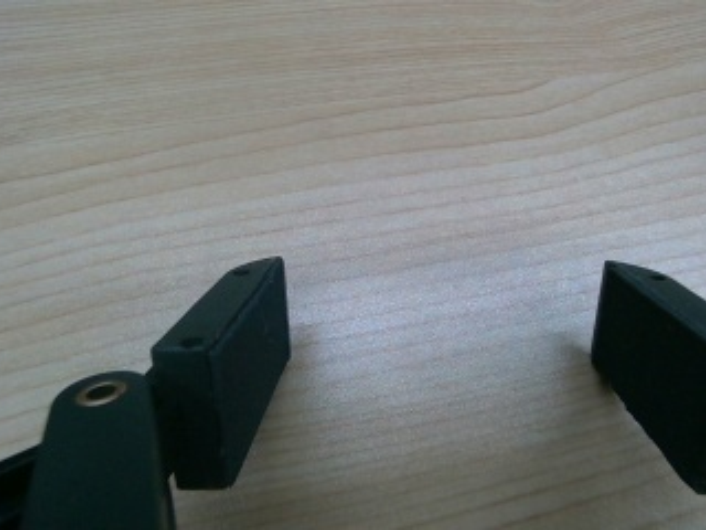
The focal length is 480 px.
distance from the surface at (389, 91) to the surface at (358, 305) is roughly 0.073 metres
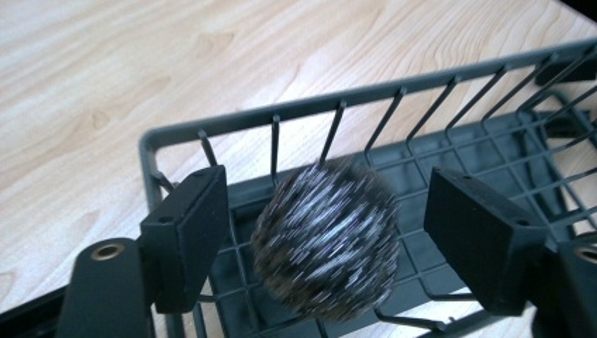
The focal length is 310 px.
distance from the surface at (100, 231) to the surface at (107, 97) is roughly 0.100 metres
